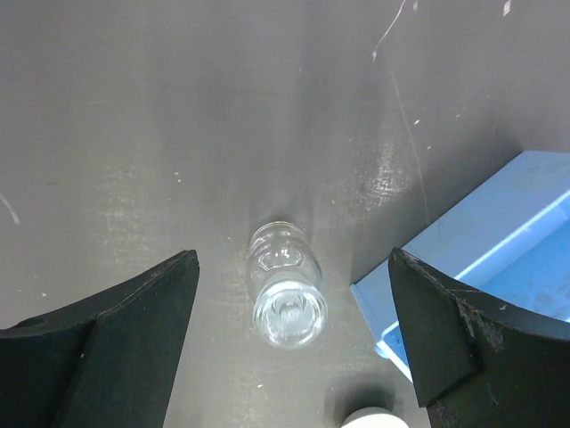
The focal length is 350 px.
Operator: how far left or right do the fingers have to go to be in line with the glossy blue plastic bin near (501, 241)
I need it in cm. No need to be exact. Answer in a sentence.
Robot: The horizontal offset in the image from the tool tip to the glossy blue plastic bin near (501, 241) is 12 cm right.
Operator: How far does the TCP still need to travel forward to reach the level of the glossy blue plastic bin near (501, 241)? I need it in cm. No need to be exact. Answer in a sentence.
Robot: To be level with the glossy blue plastic bin near (501, 241), the gripper must still advance 4 cm.
